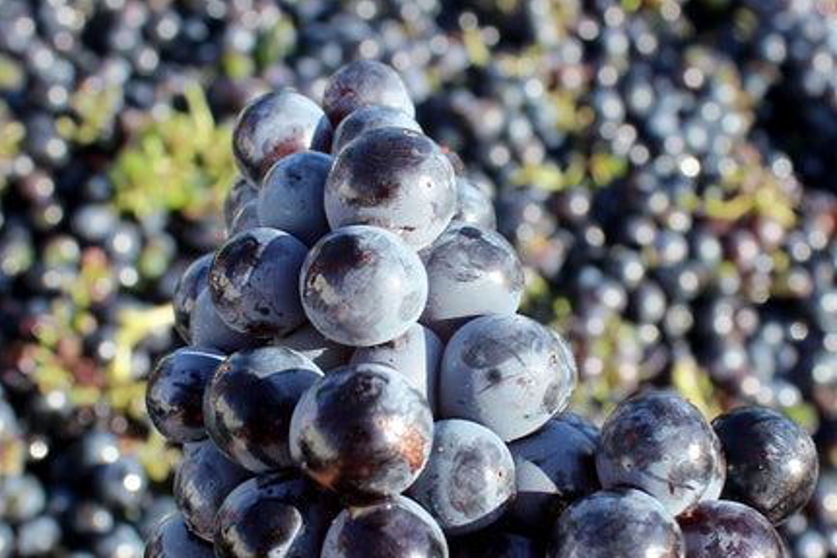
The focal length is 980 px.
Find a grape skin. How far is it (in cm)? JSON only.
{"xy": [505, 374], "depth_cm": 11.1}
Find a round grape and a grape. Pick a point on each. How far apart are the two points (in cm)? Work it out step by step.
Round grape: pixel (362, 286), depth: about 10.7 cm
Grape: pixel (362, 432), depth: about 10.2 cm
Gap in the image plane: about 1.5 cm
Depth gap = 10.7 - 10.2 = 0.5 cm
Total distance = sqrt(gap in the image plane^2 + depth gap^2) = sqrt(1.5^2 + 0.5^2) = 1.6 cm
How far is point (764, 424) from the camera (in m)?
0.12
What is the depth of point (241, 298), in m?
0.12
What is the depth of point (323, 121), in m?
0.14
